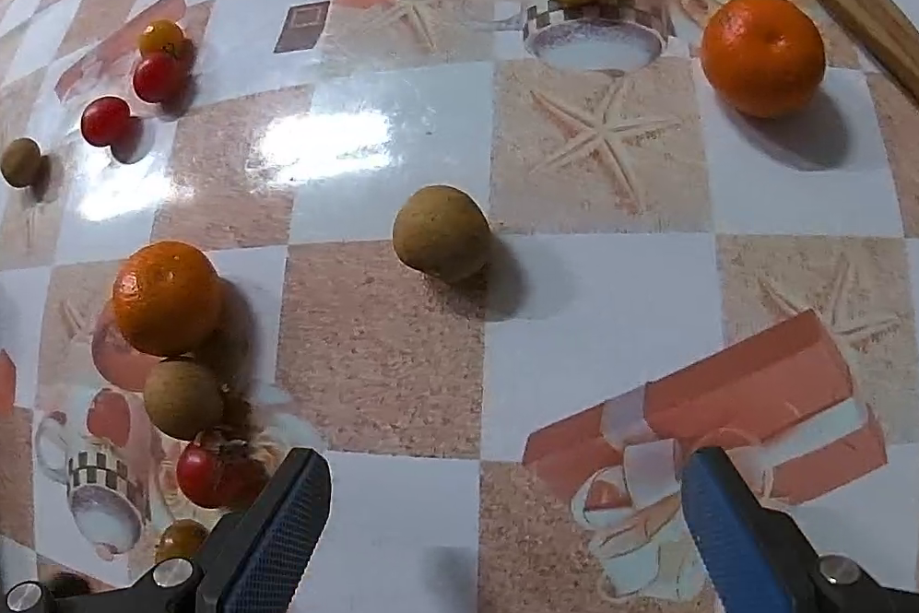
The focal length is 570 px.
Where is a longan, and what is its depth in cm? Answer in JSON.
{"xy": [442, 232], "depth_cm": 14.3}
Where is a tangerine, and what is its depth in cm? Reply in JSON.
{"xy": [762, 53], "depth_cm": 13.4}
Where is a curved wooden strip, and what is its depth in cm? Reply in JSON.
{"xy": [887, 48], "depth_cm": 14.6}
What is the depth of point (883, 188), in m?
0.149
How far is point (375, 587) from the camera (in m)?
0.146
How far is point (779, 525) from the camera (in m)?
0.083
